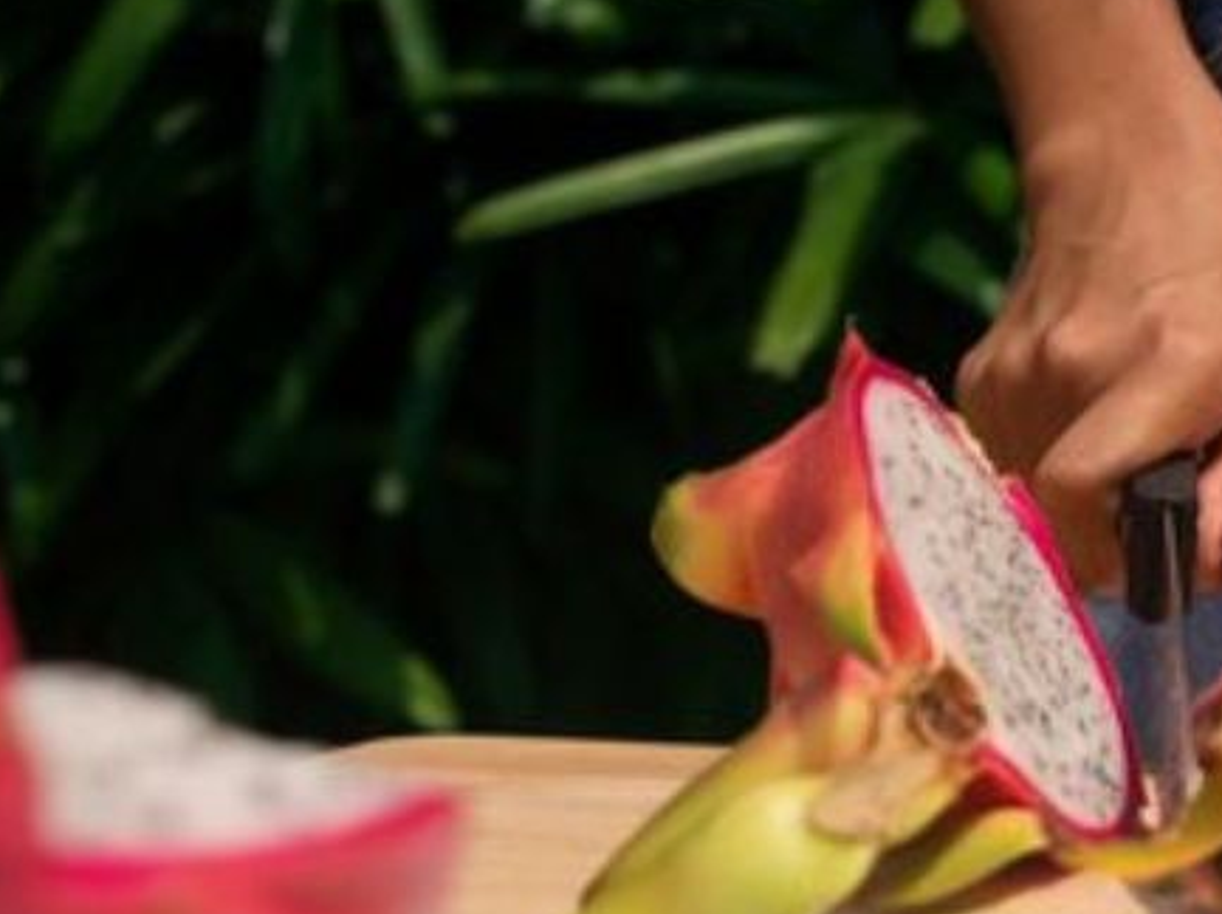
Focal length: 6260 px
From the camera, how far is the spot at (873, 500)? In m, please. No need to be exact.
1.19 m
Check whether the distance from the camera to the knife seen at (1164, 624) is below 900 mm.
no
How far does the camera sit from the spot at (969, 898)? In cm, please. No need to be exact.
118 cm
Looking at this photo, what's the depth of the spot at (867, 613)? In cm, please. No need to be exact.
118 cm
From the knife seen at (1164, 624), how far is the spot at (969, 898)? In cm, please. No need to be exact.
16 cm
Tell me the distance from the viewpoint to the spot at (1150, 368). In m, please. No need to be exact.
1.38 m
